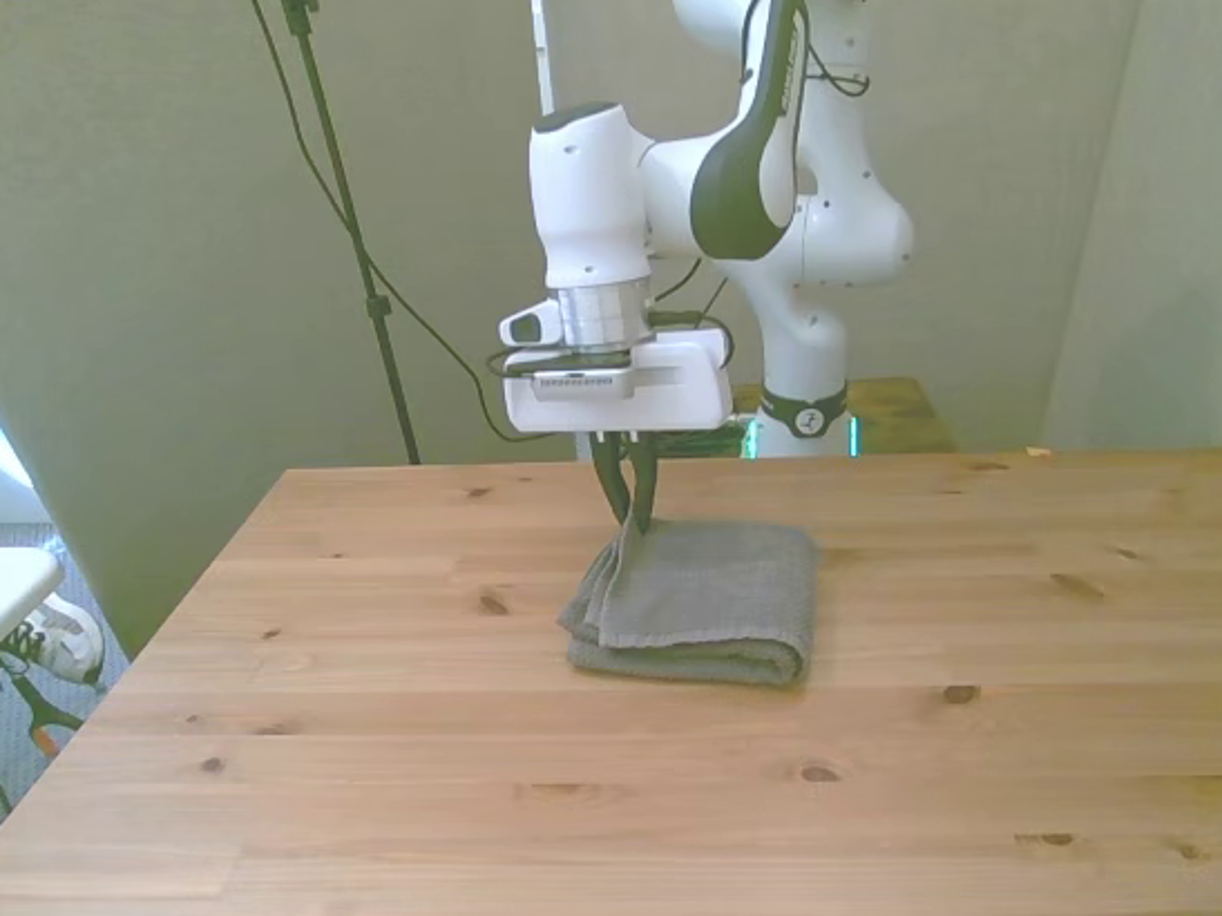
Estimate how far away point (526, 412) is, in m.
0.779
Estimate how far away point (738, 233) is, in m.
0.689
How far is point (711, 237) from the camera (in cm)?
70.0
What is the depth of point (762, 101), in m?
0.693
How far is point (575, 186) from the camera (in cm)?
65.6
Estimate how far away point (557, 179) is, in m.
0.658
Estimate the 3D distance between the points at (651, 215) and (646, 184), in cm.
2.4
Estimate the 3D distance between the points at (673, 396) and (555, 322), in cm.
11.2
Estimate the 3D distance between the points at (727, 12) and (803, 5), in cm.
6.4
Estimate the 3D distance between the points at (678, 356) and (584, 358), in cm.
7.9
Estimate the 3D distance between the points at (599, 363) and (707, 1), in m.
0.333
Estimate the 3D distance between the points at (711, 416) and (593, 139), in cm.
22.7
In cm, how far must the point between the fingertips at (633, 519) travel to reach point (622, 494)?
2.5
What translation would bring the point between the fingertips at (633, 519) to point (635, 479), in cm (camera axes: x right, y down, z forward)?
0.3, -3.5, -3.1
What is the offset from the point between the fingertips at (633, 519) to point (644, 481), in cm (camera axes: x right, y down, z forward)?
1.1, -3.3, -3.3
